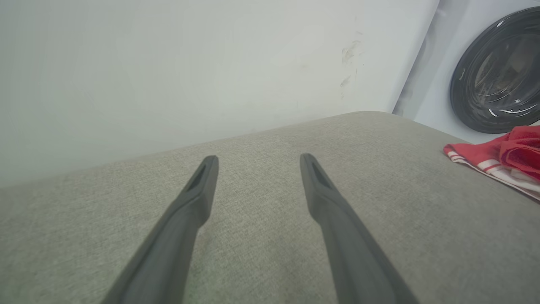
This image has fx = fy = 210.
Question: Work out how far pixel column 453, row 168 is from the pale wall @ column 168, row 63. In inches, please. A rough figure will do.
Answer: About 18 in.

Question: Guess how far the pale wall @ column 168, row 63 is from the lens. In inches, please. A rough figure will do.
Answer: About 13 in.

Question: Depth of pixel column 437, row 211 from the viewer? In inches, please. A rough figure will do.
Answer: About 8 in.

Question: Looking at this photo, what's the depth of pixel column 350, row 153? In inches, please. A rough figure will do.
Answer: About 11 in.

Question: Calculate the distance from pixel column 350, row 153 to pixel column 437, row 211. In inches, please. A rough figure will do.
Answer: About 5 in.

